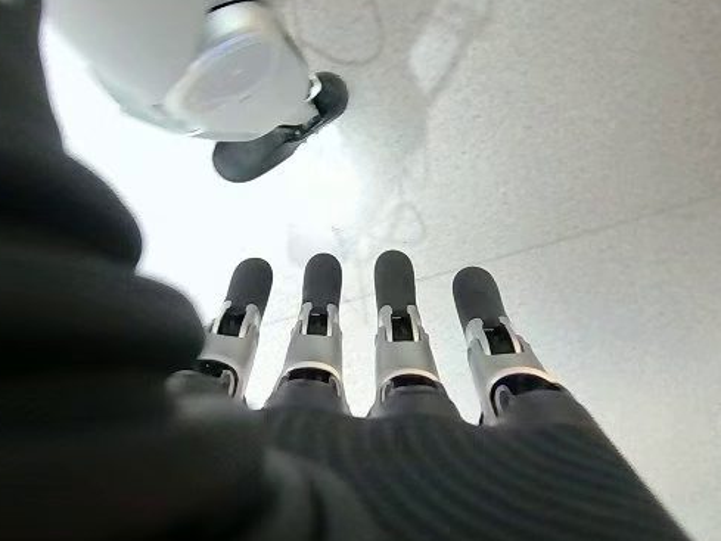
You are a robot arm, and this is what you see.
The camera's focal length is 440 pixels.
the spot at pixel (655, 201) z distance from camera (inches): 23
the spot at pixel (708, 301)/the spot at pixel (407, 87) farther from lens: spot at pixel (708, 301)
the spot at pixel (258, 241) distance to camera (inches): 22
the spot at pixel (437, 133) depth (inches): 21
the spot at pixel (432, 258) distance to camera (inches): 23
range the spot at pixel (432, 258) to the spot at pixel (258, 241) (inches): 9
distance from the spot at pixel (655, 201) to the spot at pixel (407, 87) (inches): 13
